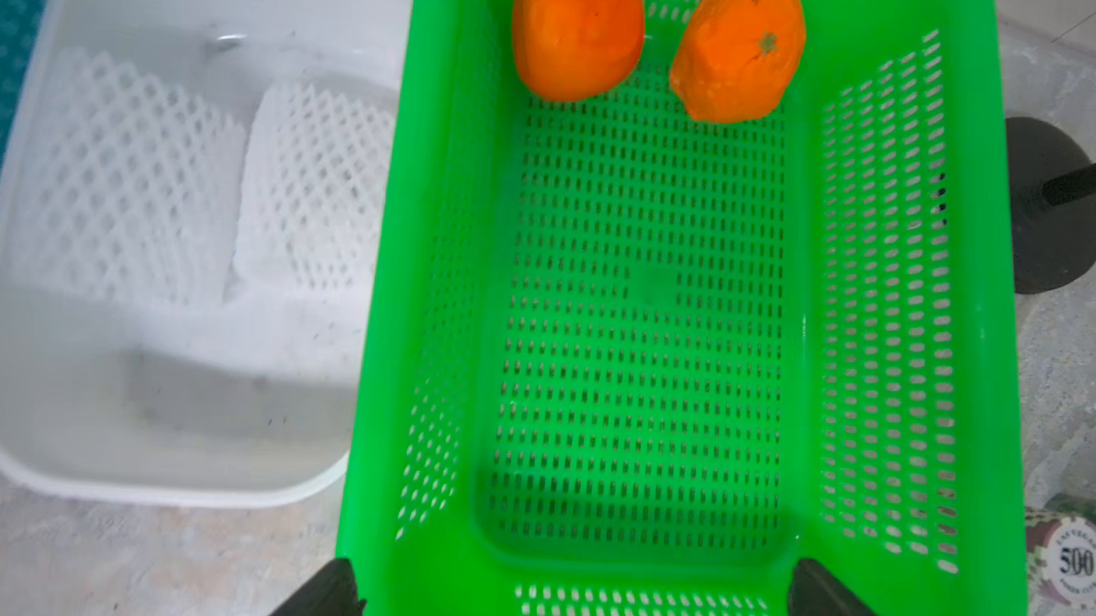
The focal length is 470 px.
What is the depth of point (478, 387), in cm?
26.5
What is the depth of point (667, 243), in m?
0.290
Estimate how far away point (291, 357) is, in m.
0.260
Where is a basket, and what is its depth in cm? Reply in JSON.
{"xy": [423, 274], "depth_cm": 18.3}
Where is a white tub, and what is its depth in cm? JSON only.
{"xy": [133, 434], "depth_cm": 23.6}
